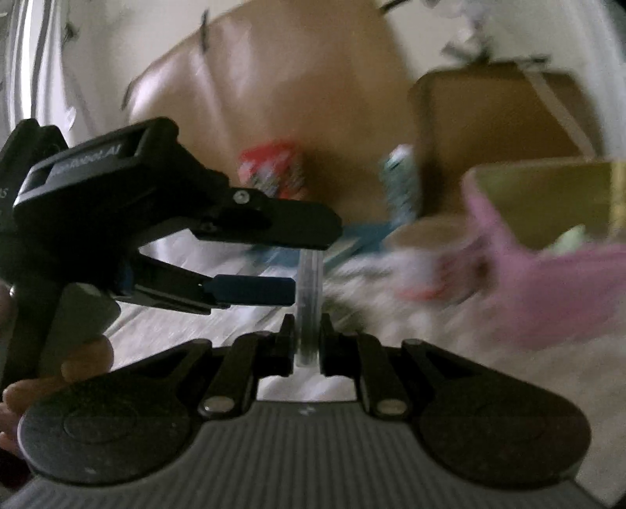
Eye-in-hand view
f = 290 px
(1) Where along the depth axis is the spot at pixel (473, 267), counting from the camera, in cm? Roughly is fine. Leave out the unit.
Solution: 22
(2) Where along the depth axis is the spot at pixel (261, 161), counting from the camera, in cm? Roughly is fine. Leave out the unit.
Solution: 47
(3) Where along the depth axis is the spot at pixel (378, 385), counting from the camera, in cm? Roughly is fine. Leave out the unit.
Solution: 6
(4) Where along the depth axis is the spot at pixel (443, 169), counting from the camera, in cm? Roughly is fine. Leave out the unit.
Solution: 45
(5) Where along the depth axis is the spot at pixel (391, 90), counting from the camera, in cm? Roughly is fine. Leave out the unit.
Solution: 43
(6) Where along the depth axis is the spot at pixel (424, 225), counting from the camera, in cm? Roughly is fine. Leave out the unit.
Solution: 25
